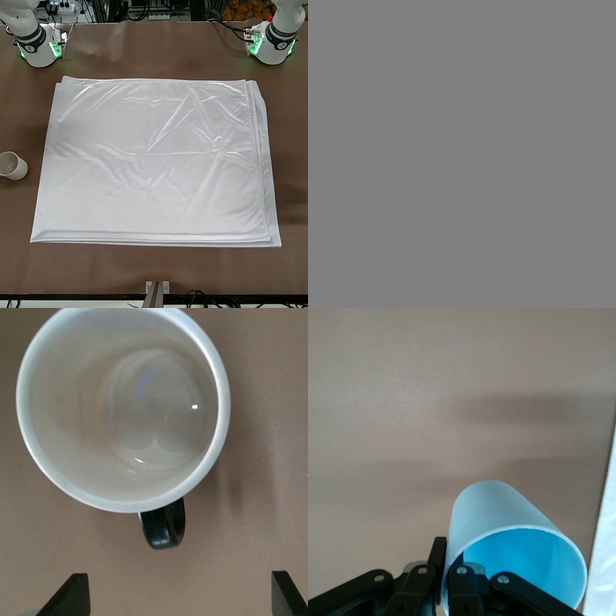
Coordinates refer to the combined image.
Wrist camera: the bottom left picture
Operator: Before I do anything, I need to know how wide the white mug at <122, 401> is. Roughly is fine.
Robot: 10 centimetres
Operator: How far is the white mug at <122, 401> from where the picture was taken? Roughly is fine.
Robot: It's 22 centimetres away.
